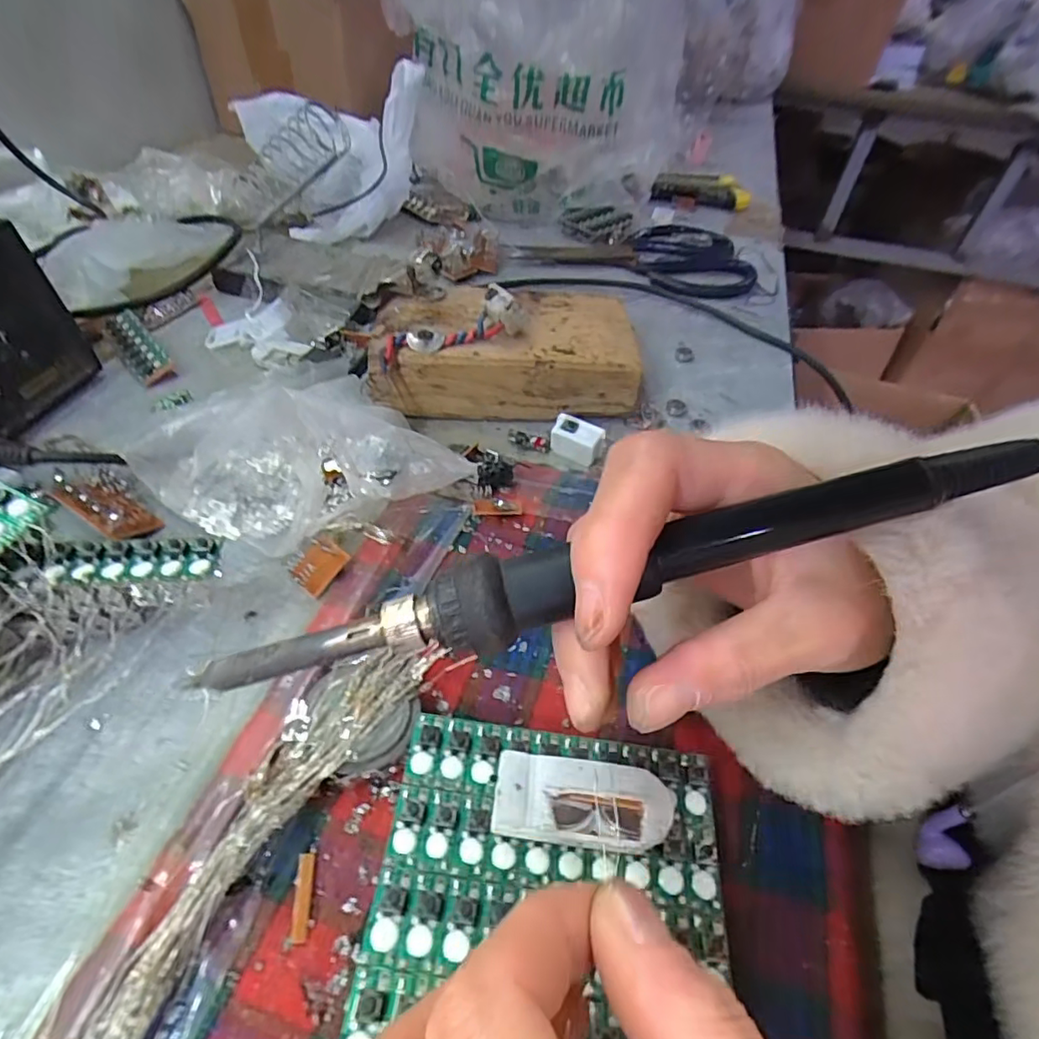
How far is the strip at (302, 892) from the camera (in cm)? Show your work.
Opposite edges: (307, 852), (298, 945)
Real span: about 2.7 cm
Span in pixels = sqrt((307 - 298)^2 + (945 - 852)^2) = 93 px
Focal length: about 580 px
Depth = focal length * real span / span in pixels = 580 * 2.7 / 93 = 16.8 cm
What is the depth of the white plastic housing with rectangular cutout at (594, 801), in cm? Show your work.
Opposite edges: (494, 791), (675, 814)
Real span: about 5.3 cm
Span in pixels = sqrt((675 - 494)^2 + (814 - 791)^2) = 182 px
Depth = focal length * real span / span in pixels = 580 * 5.3 / 182 = 16.9 cm
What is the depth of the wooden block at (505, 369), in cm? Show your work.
Opposite edges: (368, 352), (642, 359)
Real span: about 15.7 cm
Span in pixels = sqrt((642 - 368)^2 + (359 - 352)^2) = 274 px
Depth = focal length * real span / span in pixels = 580 * 15.7 / 274 = 33.2 cm
